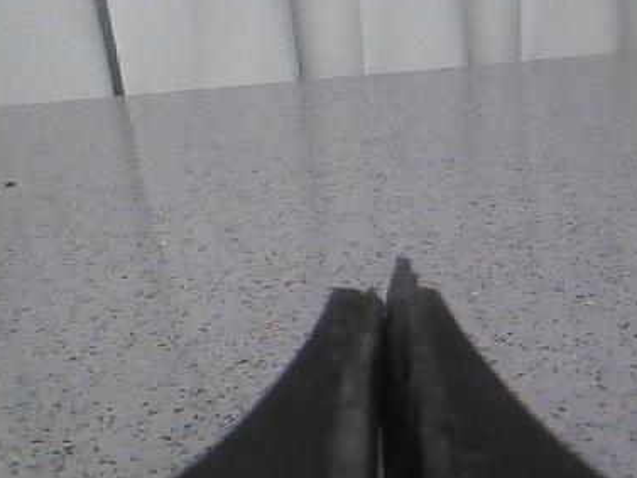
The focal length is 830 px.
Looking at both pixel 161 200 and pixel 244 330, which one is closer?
pixel 244 330

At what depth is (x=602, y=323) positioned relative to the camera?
30.3cm

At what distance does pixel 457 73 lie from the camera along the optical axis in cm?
68.3

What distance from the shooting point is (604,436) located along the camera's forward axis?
24.8 centimetres

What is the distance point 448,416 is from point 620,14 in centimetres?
67.6

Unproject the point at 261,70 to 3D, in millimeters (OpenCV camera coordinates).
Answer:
(-50, -146, 712)

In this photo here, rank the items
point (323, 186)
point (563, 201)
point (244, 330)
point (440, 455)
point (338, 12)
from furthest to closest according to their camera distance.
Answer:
point (338, 12)
point (323, 186)
point (563, 201)
point (244, 330)
point (440, 455)

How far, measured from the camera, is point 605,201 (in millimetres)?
401

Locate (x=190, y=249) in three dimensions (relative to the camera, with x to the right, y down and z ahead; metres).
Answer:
(-0.062, 0.004, 0.413)

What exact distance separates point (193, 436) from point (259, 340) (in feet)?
0.186

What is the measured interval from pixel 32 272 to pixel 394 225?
174mm

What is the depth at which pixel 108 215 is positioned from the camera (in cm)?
47.2

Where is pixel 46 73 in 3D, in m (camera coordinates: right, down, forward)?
(-0.232, -0.143, 0.725)

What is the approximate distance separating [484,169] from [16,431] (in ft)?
0.906

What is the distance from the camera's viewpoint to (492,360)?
0.291 m

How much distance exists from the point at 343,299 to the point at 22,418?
0.717 feet

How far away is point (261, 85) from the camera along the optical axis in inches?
28.29

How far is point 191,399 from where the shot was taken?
0.297 meters

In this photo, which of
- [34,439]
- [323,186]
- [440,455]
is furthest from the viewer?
[323,186]

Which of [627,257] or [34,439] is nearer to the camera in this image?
[34,439]

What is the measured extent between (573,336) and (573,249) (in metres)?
0.071

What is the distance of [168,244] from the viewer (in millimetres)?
424

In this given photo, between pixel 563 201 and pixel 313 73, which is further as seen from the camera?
pixel 313 73
